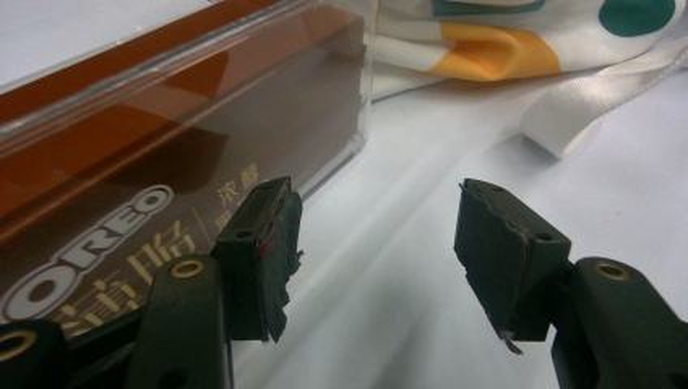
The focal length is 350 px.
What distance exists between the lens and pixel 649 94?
20.2cm

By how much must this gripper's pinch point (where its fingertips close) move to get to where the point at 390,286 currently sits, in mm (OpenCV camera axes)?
(7, 31, 14)

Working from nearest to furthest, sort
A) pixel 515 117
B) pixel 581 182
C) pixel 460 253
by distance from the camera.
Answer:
pixel 460 253 → pixel 581 182 → pixel 515 117

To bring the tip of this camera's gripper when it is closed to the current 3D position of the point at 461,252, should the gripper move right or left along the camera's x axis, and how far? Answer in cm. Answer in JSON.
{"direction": "right", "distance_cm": 2.2}

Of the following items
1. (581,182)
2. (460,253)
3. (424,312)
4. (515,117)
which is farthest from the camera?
(515,117)

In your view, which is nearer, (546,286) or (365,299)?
(546,286)

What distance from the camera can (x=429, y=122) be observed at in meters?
0.183

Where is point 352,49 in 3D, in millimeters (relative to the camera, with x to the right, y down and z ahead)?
(3, -53, 129)

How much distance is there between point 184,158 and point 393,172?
94 mm

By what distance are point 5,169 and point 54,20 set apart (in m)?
0.253

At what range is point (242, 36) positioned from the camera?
8.8 cm

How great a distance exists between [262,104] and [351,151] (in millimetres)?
63

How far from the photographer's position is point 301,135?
0.128 m

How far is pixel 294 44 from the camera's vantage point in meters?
0.104

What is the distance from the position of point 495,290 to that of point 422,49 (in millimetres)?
134

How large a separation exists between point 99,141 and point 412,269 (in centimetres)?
10.3

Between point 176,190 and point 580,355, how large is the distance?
9.8 cm

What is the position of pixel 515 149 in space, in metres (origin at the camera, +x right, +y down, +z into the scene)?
(0.083, -0.022, 0.171)

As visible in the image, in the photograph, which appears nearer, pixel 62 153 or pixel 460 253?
pixel 62 153

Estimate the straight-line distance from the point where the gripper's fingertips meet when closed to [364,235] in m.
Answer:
0.031

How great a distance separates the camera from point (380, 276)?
128mm

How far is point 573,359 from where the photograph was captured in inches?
2.52

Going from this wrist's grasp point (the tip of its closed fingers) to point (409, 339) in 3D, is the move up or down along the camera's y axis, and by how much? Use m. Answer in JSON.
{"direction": "down", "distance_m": 0.045}

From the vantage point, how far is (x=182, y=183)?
9.5cm

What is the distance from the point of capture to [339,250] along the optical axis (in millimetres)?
135

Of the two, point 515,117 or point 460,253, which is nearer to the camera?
point 460,253

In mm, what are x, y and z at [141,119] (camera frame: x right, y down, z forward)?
(-46, -17, 80)
